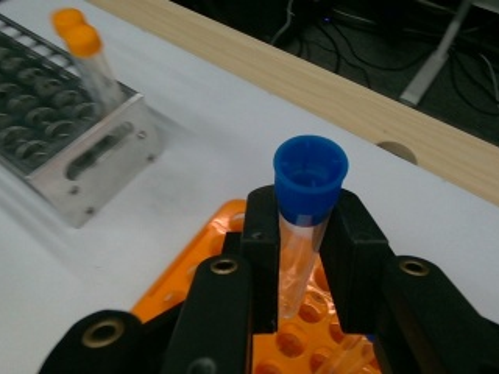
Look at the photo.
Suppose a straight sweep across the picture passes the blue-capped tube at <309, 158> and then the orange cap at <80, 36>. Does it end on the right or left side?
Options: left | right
left
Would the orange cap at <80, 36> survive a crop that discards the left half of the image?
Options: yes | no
no
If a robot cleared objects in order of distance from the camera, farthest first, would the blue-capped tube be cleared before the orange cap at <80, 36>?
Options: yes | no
no
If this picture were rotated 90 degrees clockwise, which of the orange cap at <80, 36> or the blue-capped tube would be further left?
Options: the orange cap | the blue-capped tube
the blue-capped tube
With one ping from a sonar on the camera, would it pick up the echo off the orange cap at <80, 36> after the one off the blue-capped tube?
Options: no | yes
yes
